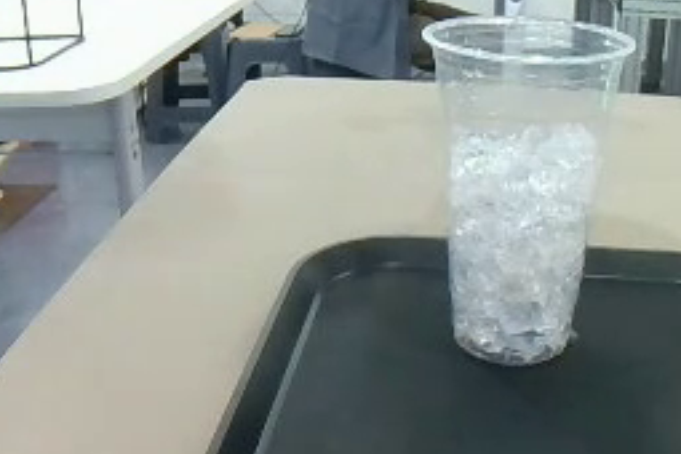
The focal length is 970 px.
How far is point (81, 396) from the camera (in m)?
0.42
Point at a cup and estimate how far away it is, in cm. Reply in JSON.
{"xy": [530, 86], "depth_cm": 37.5}
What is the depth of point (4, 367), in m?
0.44
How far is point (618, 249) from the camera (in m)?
0.54
